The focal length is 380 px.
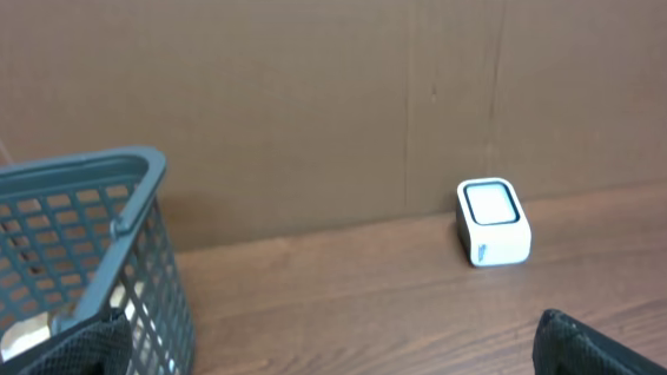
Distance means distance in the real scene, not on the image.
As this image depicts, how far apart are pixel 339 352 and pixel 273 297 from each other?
145mm

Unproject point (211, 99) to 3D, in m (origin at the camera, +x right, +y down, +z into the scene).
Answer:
(-0.190, -0.137, 0.596)

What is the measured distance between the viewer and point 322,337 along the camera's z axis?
1.715 feet

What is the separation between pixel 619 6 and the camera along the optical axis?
0.573m

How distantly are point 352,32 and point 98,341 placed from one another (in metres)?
0.553

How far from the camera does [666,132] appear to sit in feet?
2.261

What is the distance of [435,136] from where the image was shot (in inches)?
25.95

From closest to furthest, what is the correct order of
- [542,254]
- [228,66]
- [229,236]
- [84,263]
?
[84,263], [228,66], [542,254], [229,236]

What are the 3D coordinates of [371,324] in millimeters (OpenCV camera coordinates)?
(53, 192, 532)

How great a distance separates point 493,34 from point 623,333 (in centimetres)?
44.4

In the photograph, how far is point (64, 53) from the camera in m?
0.543

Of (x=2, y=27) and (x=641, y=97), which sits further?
(x=641, y=97)

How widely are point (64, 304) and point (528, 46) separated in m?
0.775

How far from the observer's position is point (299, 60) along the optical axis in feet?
1.891

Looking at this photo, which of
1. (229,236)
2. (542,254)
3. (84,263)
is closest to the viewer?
(84,263)

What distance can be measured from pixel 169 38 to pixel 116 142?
0.198 meters

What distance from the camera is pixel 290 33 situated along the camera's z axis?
0.556 meters

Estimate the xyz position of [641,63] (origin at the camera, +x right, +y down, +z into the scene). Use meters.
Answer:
(0.495, -0.200, 0.621)

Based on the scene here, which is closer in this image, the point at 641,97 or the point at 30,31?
the point at 30,31

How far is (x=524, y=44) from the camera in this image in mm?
591

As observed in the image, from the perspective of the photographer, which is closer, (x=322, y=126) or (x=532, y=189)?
(x=322, y=126)

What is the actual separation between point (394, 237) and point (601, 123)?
412 mm

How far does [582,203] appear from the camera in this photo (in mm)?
709
